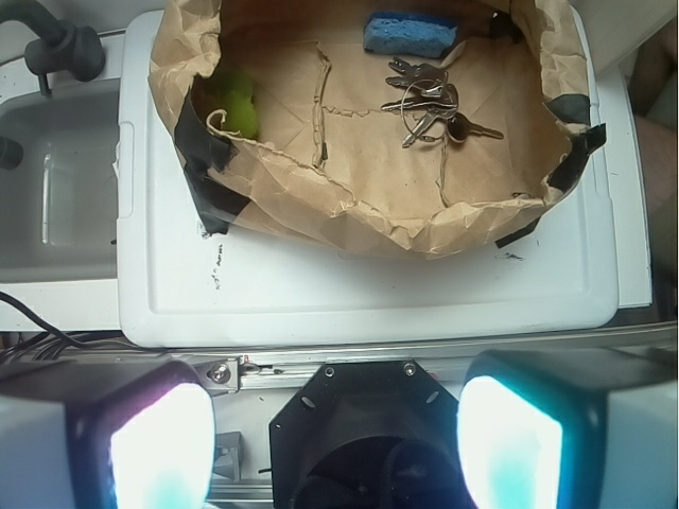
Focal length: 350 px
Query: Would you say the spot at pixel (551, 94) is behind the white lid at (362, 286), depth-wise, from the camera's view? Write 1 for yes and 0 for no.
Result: 0
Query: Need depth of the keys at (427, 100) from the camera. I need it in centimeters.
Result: The camera is 28.6 cm from the keys at (427, 100).
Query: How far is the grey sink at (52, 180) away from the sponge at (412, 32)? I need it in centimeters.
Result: Straight line: 34.0 cm.
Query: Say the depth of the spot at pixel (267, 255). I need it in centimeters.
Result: I'd say 28.3 cm.
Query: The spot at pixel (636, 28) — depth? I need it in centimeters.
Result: It's about 22.5 cm away.
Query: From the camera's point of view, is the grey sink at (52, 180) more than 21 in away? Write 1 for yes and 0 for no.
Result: 0
